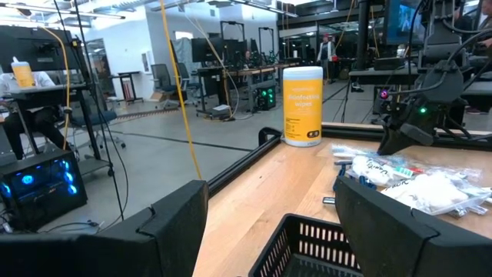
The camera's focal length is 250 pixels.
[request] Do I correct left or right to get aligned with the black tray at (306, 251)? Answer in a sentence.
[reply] For the black tray, it's right.
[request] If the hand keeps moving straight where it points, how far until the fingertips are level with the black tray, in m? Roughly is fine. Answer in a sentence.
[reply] I'd say 0.15 meters.
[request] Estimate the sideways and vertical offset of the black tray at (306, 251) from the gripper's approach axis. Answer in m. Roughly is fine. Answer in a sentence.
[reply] It's 0.06 meters right and 0.18 meters down in the gripper's frame.
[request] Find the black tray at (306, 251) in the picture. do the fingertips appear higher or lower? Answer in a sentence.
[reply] In the picture, the fingertips appear higher than the black tray at (306, 251).
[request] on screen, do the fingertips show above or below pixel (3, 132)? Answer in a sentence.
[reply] The fingertips appear below pixel (3, 132) in the photo.
